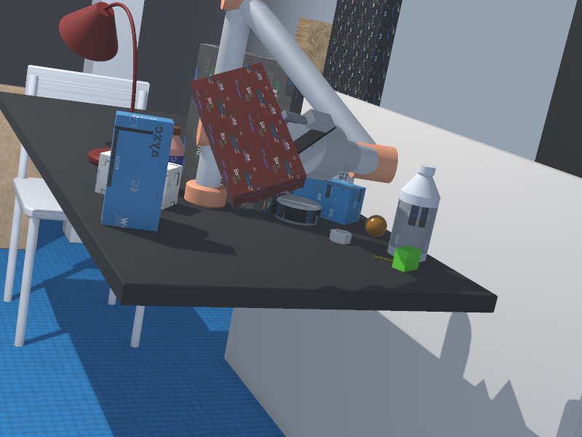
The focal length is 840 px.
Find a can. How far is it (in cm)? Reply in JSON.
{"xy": [297, 210], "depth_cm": 149.8}
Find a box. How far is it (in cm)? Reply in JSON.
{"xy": [335, 199], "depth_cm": 157.7}
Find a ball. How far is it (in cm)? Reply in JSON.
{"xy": [376, 226], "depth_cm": 151.0}
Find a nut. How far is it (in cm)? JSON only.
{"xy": [340, 236], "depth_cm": 143.4}
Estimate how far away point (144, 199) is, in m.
1.28
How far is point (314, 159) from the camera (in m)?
1.16
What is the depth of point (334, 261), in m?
1.33
